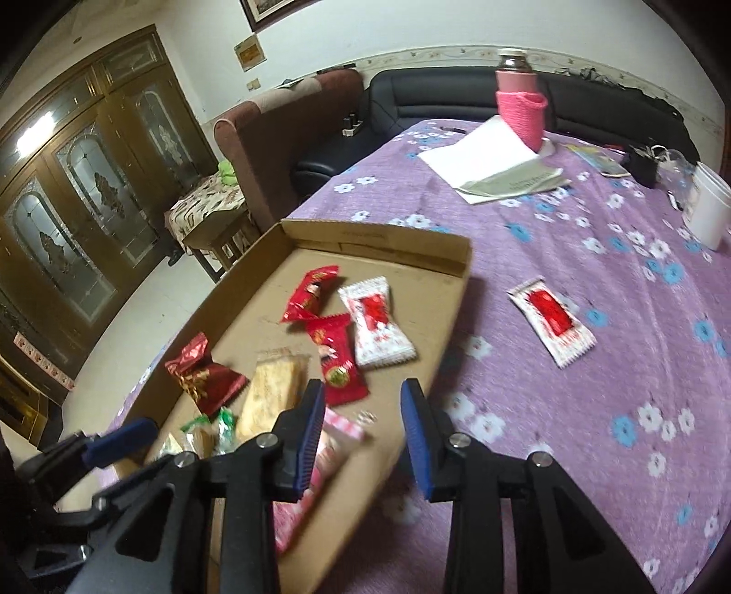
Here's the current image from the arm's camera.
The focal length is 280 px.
<question>Ranking the white-and-red packet near column 376, row 321 and the spot at pixel column 404, row 171 by distance from the camera, which comes out farther?</question>
<answer>The spot at pixel column 404, row 171.</answer>
<question>Which has the larger distance to the camera, the spot at pixel column 582, row 289 or the purple worktop near column 594, row 411?</question>
<answer>The spot at pixel column 582, row 289.</answer>
<question>How far away from the viewer does the spot at pixel column 408, row 490 sit?</question>
<answer>~13.8 centimeters.</answer>
<question>Tell me: the spot at pixel column 322, row 144 or the spot at pixel column 201, row 144, which is nearer the camera?</question>
<answer>The spot at pixel column 322, row 144.</answer>
